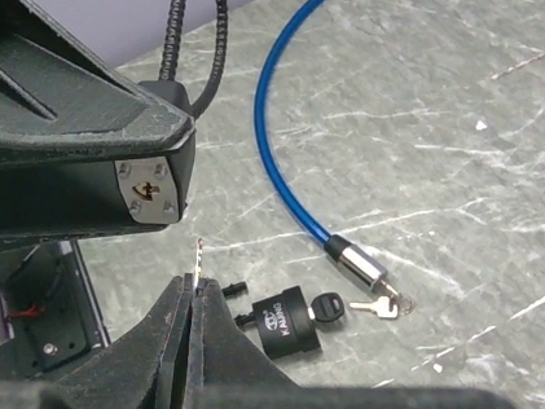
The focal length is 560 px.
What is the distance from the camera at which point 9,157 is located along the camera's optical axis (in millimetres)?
141

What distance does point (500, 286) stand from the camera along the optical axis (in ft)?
1.686

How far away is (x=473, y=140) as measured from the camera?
0.595 meters

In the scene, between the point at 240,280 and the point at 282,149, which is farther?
the point at 282,149

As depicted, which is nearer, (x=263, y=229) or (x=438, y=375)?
(x=438, y=375)

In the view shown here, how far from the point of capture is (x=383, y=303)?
20.34 inches

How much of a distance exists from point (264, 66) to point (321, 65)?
2.65 inches

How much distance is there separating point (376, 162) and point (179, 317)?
0.509m

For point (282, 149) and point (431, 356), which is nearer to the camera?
point (431, 356)

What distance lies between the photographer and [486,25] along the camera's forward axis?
26.47 inches

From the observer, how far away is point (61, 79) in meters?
0.158

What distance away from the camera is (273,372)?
0.277 feet

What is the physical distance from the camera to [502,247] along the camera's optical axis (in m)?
0.532

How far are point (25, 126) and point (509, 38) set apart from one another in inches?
24.82

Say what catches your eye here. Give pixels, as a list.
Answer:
- key [197, 256]
- blue cable lock [262, 136]

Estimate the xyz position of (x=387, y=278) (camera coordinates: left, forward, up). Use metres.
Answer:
(-0.105, 0.530, -0.069)

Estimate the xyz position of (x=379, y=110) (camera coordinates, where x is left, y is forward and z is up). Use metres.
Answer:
(-0.115, 0.631, 0.102)
